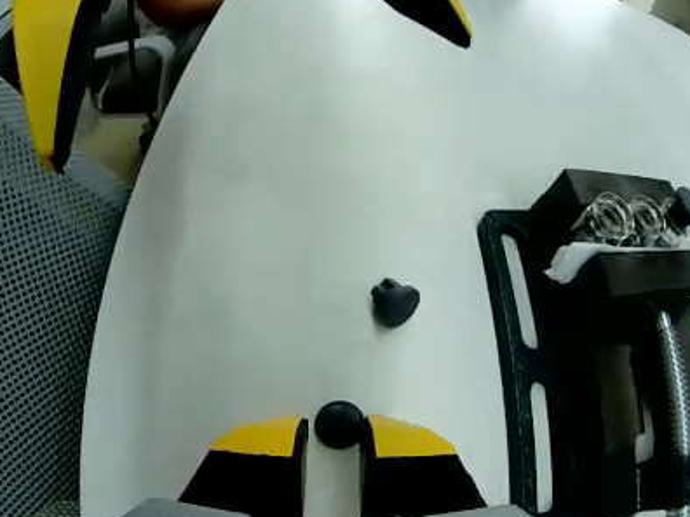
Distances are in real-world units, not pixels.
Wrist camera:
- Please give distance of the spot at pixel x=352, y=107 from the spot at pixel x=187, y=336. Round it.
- 16 cm
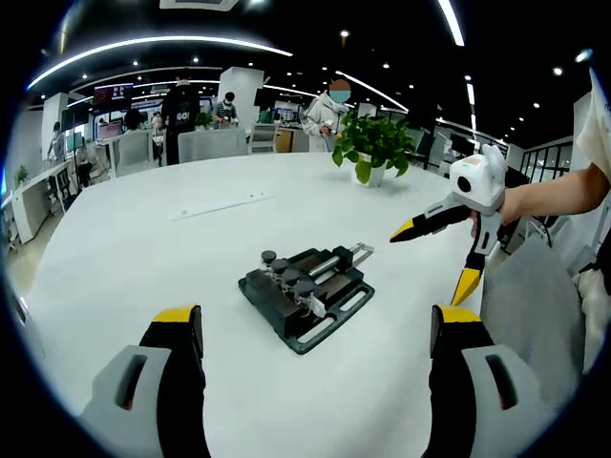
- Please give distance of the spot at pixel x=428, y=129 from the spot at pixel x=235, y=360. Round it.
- 254 cm
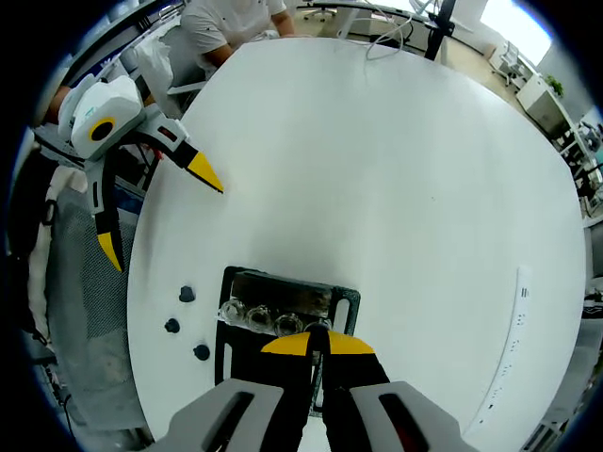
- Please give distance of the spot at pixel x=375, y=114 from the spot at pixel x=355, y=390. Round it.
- 29 cm
